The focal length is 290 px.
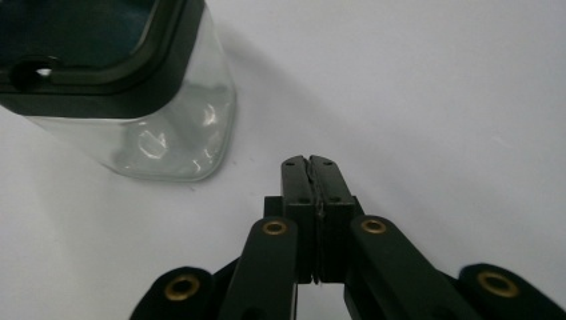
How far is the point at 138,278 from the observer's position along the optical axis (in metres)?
0.142

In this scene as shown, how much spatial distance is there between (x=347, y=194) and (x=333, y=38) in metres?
0.152

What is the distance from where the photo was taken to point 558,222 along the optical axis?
0.455 ft

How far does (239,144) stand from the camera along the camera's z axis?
0.555ft

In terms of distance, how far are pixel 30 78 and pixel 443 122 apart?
0.629ft

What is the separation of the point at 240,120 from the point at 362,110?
2.88 inches

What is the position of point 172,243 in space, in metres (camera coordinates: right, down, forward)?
(-0.056, 0.043, 0.148)

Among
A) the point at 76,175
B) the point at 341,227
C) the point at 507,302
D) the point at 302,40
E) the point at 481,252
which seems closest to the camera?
the point at 507,302

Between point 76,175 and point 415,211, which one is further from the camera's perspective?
point 76,175

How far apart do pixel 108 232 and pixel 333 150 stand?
129mm

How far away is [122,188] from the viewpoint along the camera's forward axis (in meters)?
0.163

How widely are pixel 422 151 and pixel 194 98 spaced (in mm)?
139

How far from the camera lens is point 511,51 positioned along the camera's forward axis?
7.24 inches

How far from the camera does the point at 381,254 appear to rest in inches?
2.41

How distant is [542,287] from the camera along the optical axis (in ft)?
0.418

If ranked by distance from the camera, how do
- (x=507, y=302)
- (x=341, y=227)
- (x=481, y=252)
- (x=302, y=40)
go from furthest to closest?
(x=302, y=40)
(x=481, y=252)
(x=341, y=227)
(x=507, y=302)

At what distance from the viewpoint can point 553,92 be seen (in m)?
0.169

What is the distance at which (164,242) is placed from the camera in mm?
148

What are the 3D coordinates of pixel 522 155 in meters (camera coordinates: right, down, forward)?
(0.128, -0.002, 0.154)

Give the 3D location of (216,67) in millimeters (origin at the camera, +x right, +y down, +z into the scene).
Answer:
(-44, -62, 194)

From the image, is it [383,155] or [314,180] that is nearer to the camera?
[314,180]

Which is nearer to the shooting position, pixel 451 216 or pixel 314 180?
pixel 314 180

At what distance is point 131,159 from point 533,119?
0.755 ft
